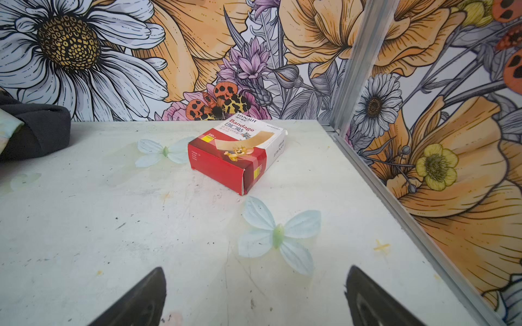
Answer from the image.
how much sideways and how much vertical for the gripper to target the cloth at <42, 136>
Use centimetres. Roughly is fine. left 33 centimeters / up 1 centimeter
How far are the fingers' ends from the red bandage box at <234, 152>? Use centimetres. Roughly is fine. 19 centimeters
Along the approach vector, what's the offset from the TCP to the cloth at <42, 136>? Use centimetres. Roughly is fine. 22 centimeters
